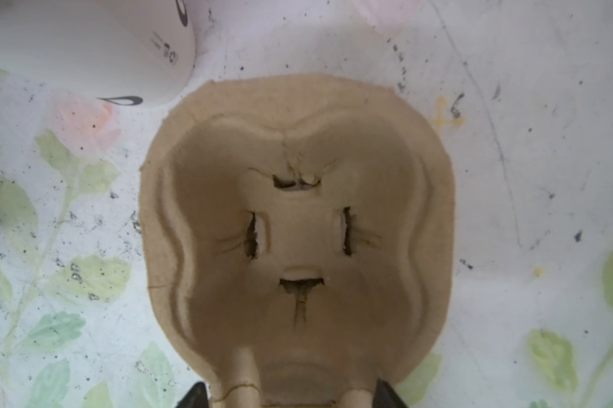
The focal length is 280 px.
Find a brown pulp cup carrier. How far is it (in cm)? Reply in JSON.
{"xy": [296, 180], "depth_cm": 13.6}
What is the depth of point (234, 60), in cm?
15.6
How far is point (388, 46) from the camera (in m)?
0.150
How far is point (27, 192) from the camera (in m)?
0.173
